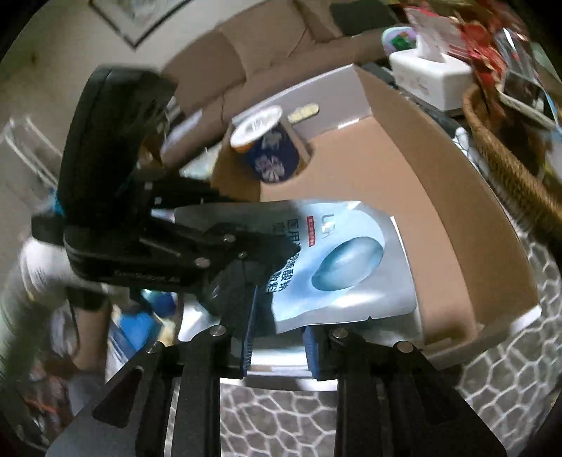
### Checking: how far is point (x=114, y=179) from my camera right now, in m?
0.087

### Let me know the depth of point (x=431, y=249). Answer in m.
0.185

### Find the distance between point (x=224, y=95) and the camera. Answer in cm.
112.6

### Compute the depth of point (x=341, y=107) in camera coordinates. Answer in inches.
13.2

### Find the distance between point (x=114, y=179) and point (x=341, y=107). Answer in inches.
14.9

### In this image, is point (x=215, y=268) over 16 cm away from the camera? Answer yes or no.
No.

